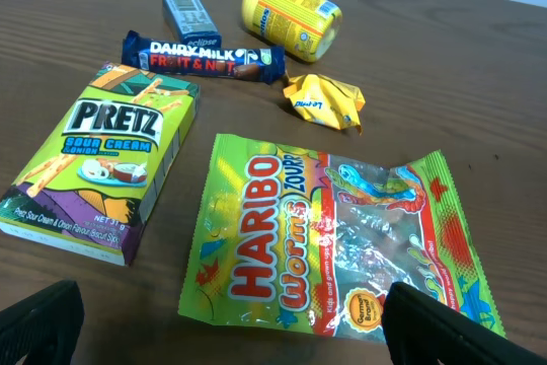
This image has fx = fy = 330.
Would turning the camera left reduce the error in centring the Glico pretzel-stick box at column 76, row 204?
Yes

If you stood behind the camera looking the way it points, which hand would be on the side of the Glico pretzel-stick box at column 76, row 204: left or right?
Left

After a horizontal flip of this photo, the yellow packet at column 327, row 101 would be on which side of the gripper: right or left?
Left

